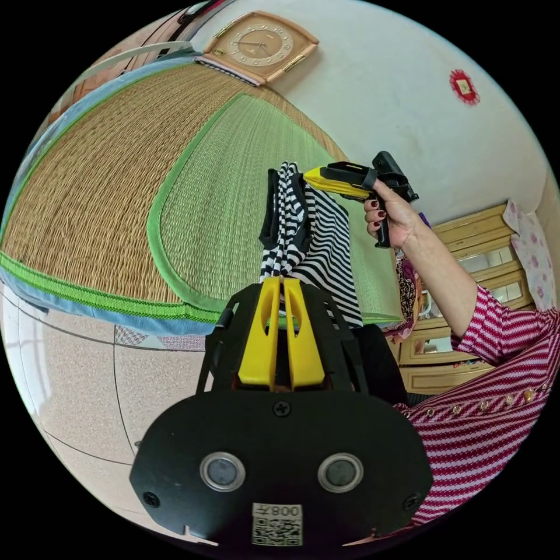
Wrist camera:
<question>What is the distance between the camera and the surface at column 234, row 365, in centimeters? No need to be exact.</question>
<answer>7 cm</answer>
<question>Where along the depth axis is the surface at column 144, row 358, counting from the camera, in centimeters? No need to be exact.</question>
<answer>52 cm</answer>
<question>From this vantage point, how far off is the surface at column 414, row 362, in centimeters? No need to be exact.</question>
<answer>139 cm</answer>
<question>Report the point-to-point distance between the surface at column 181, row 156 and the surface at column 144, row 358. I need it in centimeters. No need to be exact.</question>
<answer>76 cm</answer>
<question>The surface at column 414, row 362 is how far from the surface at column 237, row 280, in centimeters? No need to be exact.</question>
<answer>215 cm</answer>
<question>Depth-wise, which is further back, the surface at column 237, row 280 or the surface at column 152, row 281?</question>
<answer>the surface at column 237, row 280</answer>
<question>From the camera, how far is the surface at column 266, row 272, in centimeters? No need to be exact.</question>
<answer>25 cm</answer>
